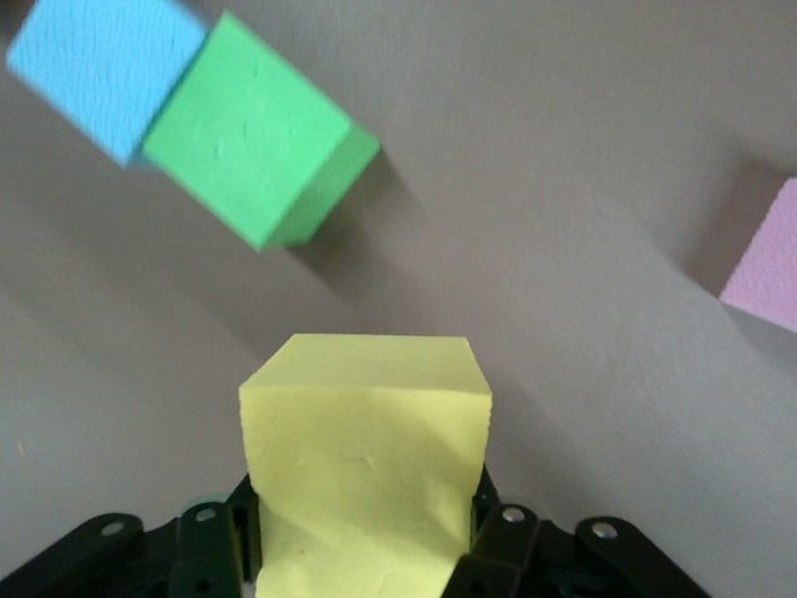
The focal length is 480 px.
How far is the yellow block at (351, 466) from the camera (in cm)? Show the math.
Real span ≈ 5.9 cm
Edges: (249, 466), (481, 466)
Span in the image = 481 - 249 = 232 px
Depth = focal length × real span / span in the image = 480 × 5.9 / 232 = 12.2 cm
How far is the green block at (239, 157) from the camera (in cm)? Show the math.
Real span ≈ 6.1 cm
Edges: (202, 202), (306, 80)
Span in the image = √((306 - 202)² + (202 - 80)²) = 160 px
Depth = focal length × real span / span in the image = 480 × 6.1 / 160 = 18.3 cm
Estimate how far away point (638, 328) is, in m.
0.23
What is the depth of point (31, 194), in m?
0.26
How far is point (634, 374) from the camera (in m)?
0.24
